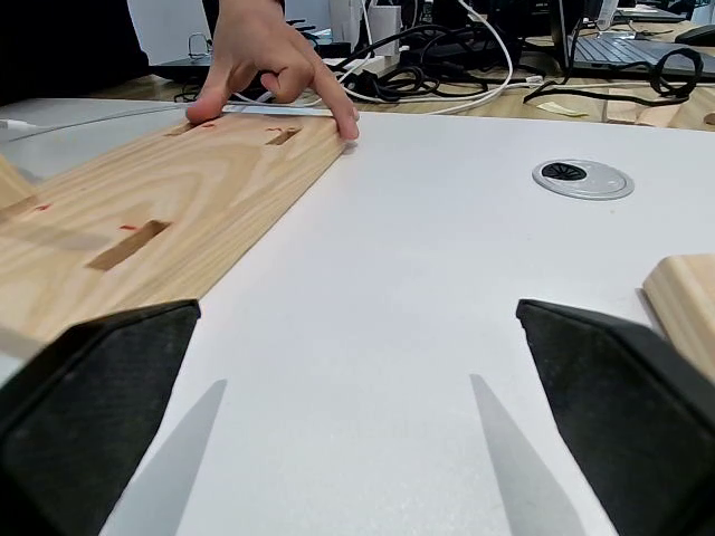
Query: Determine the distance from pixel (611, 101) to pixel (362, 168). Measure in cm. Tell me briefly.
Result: Measured point to point, pixel (611, 101) and pixel (362, 168) are 29 centimetres apart.
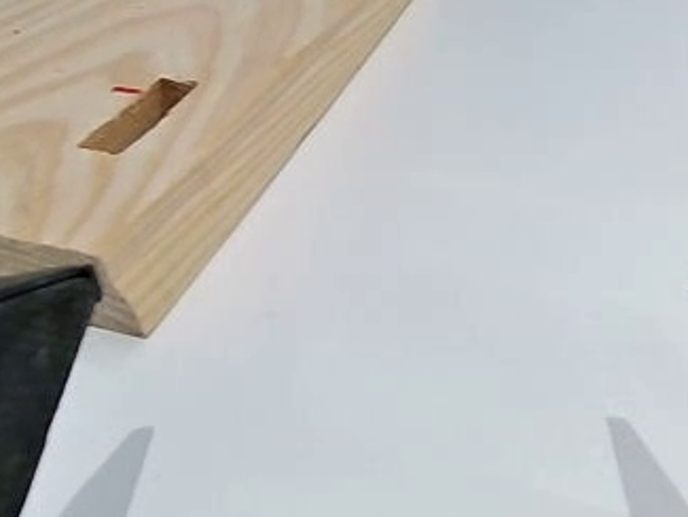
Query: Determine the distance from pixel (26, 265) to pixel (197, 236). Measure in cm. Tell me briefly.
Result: Measured point to point, pixel (26, 265) and pixel (197, 236) are 4 centimetres apart.
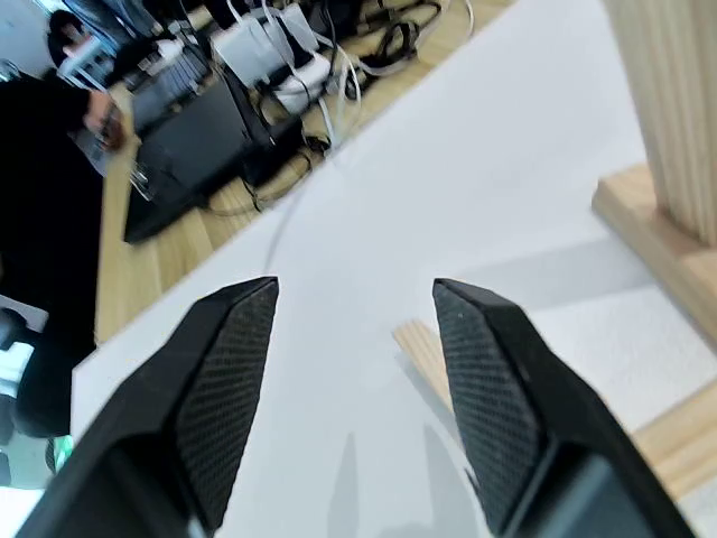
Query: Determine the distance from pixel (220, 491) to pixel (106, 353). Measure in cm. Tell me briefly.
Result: Measured point to point, pixel (220, 491) and pixel (106, 353) are 42 centimetres apart.
